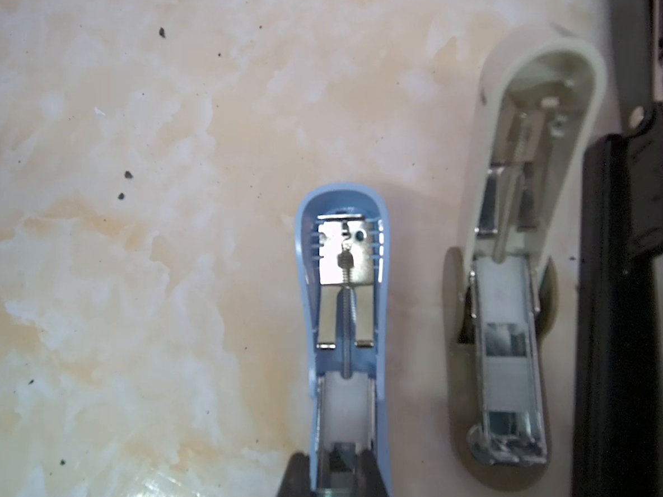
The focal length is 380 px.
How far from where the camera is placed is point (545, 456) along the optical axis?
9.7 cm

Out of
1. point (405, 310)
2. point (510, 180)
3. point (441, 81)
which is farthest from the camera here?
point (441, 81)

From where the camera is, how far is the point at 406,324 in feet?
0.426

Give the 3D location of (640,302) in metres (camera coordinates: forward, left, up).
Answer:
(0.109, -0.090, -0.015)

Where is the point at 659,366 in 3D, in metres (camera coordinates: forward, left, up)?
(0.100, -0.087, -0.029)

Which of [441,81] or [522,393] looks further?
[441,81]

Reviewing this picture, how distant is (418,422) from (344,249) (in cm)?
5.8

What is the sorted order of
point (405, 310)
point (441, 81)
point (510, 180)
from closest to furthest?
point (510, 180) < point (405, 310) < point (441, 81)

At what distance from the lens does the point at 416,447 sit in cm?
11.7

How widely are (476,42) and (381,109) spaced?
0.050 meters

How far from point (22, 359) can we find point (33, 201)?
66 millimetres

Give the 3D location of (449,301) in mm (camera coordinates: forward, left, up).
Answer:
(119, -37, -16)

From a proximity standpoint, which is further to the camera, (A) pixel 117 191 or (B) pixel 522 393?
(A) pixel 117 191

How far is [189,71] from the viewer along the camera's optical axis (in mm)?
179

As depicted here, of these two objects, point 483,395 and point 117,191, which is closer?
point 483,395

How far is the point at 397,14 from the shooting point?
17.4 centimetres

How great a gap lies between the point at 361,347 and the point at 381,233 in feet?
0.104

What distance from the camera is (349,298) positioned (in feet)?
0.364

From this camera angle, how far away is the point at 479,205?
0.097 m

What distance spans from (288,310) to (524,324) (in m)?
0.077

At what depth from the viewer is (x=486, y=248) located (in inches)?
4.17

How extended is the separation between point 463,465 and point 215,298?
0.099 m

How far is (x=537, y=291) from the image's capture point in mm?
105
